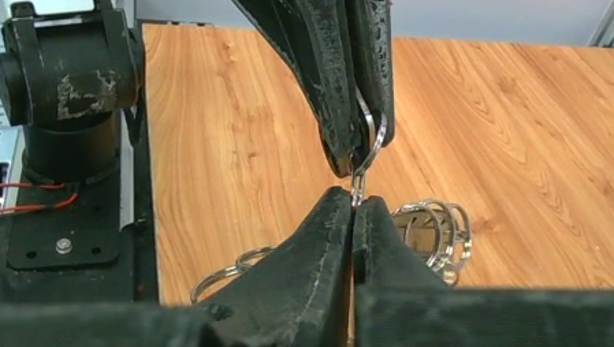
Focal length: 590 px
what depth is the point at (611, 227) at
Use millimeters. Maybe 562 millimeters.
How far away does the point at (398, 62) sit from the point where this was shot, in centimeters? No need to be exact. I'd estimate 71 centimeters.
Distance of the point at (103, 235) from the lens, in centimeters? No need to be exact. That's 45 centimeters.
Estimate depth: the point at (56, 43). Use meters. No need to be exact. I'd say 0.38 meters.
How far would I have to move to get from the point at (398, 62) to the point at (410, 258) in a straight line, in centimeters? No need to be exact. Best guess: 63 centimeters.
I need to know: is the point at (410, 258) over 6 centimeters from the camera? Yes.
